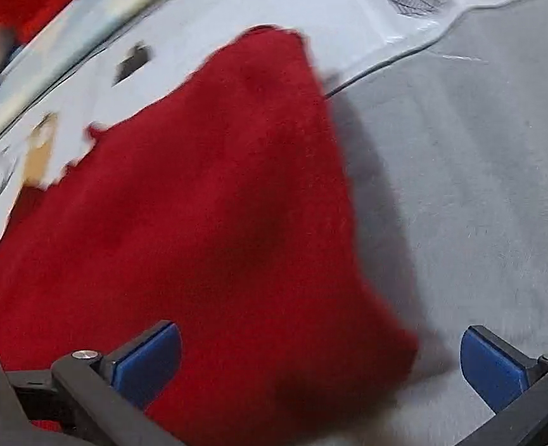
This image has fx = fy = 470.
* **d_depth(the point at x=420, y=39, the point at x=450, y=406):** 10.7 cm
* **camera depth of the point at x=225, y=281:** 23.1 cm
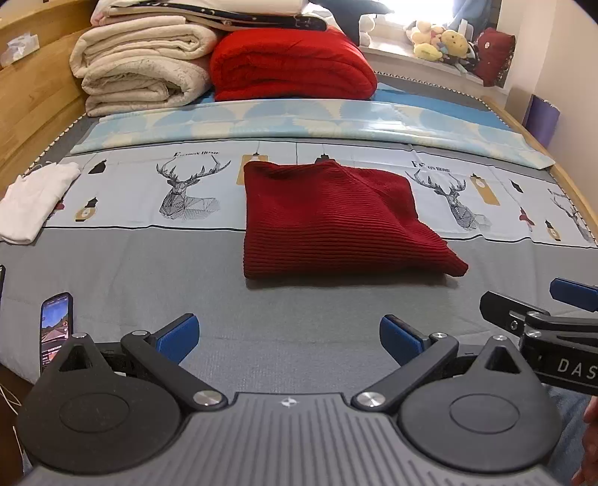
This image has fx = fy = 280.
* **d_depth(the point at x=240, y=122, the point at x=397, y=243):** 34.9 cm
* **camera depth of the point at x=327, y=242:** 39.8 cm
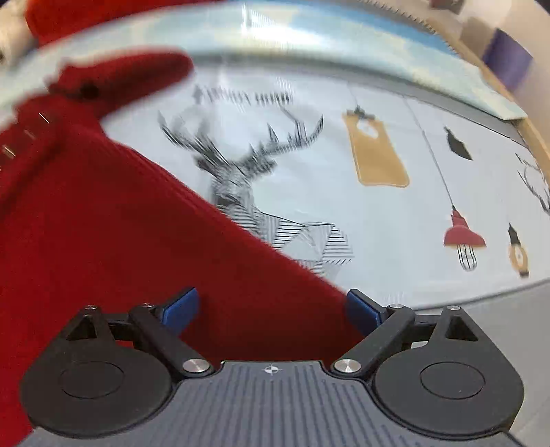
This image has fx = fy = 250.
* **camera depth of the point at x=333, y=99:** 30.2 cm
